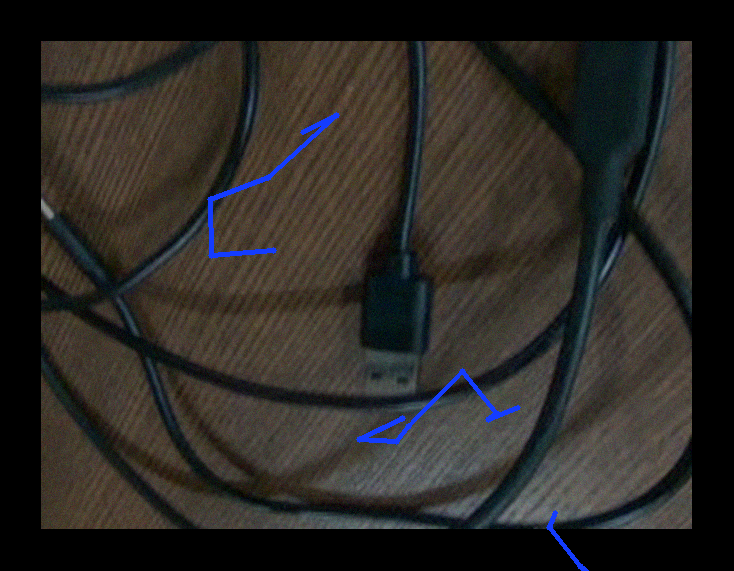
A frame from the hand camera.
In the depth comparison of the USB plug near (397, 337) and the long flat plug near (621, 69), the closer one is the long flat plug.
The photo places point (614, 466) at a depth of 155 millimeters.
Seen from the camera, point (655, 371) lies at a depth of 147 millimeters.
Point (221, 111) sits 149 millimeters from the camera.
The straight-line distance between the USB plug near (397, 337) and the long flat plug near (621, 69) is 64 millimeters.
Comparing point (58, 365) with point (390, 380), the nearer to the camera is point (390, 380).
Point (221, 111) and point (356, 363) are 64 millimeters apart.
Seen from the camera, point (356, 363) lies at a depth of 160 millimeters.
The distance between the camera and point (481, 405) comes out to 157 millimeters.
